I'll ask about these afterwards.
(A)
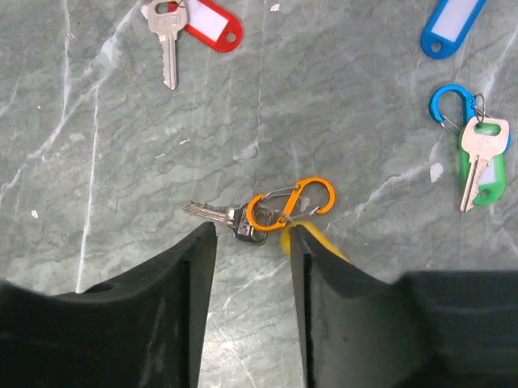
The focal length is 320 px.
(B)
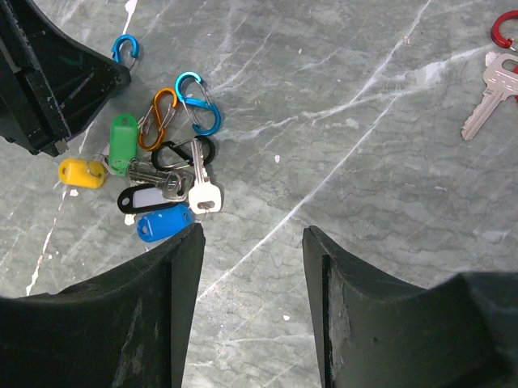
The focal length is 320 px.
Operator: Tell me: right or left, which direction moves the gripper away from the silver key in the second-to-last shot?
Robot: left
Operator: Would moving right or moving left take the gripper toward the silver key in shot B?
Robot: right
